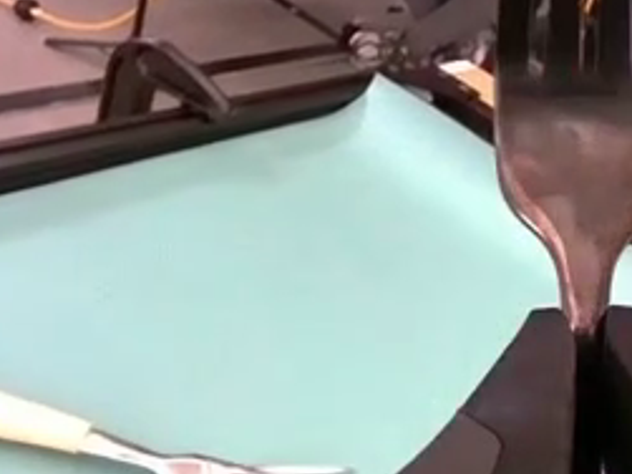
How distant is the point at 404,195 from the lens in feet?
1.63

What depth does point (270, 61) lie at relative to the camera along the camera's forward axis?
8.531 feet

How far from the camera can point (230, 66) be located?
8.176 ft

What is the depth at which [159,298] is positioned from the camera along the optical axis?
0.37 m

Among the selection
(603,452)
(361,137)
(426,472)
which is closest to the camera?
(426,472)

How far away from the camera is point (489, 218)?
49.9 cm

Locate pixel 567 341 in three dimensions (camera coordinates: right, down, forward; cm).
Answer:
(2.8, 1.2, 8.9)

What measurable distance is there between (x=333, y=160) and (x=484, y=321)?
5.88 inches

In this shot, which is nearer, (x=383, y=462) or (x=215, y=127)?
(x=383, y=462)

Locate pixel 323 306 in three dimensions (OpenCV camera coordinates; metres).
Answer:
(0.005, 0.032, 0.395)

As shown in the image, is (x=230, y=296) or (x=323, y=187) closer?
(x=230, y=296)

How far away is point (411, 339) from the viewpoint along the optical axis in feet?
1.28

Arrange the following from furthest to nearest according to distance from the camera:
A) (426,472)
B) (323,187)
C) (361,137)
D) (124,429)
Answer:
1. (361,137)
2. (323,187)
3. (124,429)
4. (426,472)

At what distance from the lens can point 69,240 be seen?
0.39 m

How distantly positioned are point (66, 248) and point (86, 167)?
0.06 metres

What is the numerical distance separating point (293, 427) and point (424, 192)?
21.3cm

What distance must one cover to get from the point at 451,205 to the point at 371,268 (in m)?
0.10

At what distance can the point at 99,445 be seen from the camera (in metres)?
0.30

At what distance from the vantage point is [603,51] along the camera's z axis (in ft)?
0.34

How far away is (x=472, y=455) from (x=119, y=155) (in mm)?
398

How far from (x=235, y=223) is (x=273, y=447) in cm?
14.0

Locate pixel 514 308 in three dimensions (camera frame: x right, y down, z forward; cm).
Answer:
(10.7, 3.9, 43.0)

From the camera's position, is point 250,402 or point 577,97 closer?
point 577,97
